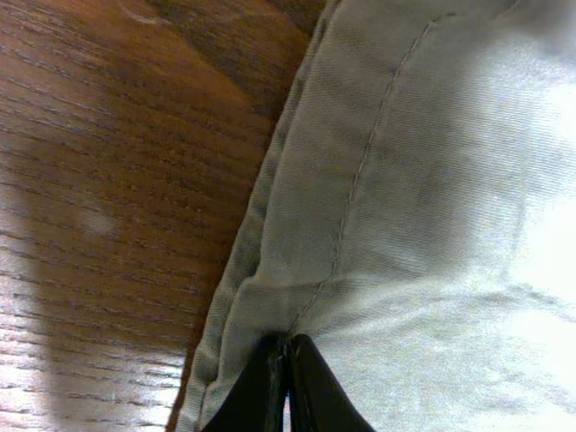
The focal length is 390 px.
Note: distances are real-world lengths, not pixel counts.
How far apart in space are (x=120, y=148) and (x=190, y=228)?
0.073 feet

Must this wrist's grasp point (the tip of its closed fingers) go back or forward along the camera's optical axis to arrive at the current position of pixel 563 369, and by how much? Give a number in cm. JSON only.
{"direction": "forward", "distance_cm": 3.5}

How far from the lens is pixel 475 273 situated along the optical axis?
0.11m

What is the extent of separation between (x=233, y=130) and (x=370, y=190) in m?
0.04

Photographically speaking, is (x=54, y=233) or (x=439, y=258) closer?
(x=54, y=233)

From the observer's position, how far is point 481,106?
0.10m

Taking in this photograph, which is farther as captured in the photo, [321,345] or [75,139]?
[321,345]

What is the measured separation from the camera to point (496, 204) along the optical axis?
4.07 inches

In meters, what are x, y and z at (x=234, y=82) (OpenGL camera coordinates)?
(-0.011, 0.028, -0.082)

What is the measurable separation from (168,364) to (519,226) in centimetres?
9.9

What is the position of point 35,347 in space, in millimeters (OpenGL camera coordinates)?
(-55, -29, -84)

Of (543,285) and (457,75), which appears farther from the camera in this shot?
(543,285)

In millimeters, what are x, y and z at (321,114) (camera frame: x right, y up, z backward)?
(7, 23, -88)

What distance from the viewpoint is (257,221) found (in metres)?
0.09

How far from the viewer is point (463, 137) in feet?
0.32

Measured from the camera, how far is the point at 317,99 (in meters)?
0.09

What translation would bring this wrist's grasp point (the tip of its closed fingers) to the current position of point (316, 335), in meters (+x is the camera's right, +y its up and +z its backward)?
(0.009, 0.003, -0.006)

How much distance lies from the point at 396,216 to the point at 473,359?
0.187 feet

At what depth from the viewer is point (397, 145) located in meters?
0.10

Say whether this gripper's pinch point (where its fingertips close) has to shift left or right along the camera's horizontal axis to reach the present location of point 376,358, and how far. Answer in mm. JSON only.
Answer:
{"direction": "right", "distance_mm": 26}

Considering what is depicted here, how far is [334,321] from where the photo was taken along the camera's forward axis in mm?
101

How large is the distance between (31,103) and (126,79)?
18mm

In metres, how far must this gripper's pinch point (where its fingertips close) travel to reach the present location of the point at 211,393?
0.02

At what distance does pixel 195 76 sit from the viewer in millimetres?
80
